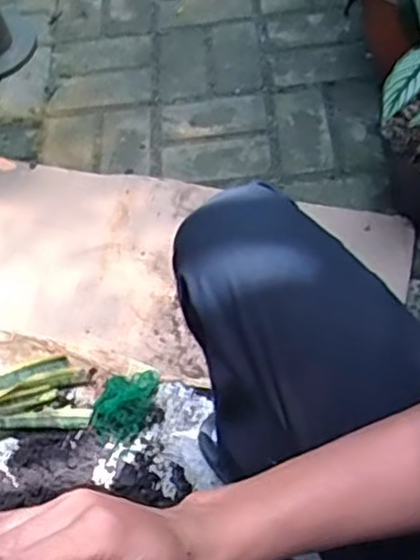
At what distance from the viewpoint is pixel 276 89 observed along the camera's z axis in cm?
125.5

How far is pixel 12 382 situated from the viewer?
953 millimetres

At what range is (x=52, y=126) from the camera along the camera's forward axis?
1.26m

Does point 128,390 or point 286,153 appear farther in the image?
point 286,153

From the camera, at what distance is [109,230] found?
110.5 cm

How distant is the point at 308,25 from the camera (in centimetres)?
131.1

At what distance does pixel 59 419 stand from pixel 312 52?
0.81 meters

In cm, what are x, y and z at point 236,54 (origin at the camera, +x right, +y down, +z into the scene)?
(5.1, -42.3, 131.4)

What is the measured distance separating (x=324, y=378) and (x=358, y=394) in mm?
27

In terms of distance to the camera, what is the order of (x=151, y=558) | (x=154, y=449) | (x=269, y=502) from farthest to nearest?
(x=154, y=449)
(x=269, y=502)
(x=151, y=558)

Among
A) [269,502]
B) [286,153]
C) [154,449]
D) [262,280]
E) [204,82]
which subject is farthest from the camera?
[204,82]

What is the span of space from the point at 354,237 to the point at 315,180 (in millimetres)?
133

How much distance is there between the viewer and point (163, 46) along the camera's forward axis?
53.75 inches

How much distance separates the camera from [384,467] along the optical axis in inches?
15.64

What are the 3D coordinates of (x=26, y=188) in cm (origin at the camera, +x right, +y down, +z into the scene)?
(-31.4, -15.6, 118.8)

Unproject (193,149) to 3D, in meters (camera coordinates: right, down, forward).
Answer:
(-0.028, -0.222, 1.191)

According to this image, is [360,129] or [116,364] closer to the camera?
[116,364]

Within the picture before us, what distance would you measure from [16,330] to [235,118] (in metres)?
0.54

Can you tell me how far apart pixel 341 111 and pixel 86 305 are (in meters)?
0.55

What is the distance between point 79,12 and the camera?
144.0 cm

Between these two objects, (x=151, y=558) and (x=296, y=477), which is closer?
(x=151, y=558)

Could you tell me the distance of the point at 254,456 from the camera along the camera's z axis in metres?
0.52

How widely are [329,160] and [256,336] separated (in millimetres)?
739
